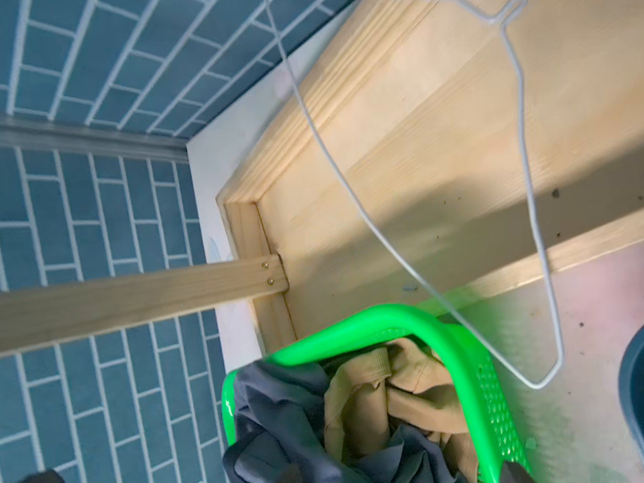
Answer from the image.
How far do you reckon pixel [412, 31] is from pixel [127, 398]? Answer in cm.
67.1 centimetres

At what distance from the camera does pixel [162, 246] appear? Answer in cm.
72.7 centimetres

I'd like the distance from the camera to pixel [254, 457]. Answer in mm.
301 millimetres

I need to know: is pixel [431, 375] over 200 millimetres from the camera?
yep

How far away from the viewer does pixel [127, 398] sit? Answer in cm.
65.1 centimetres

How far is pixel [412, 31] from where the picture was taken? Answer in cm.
31.4 centimetres

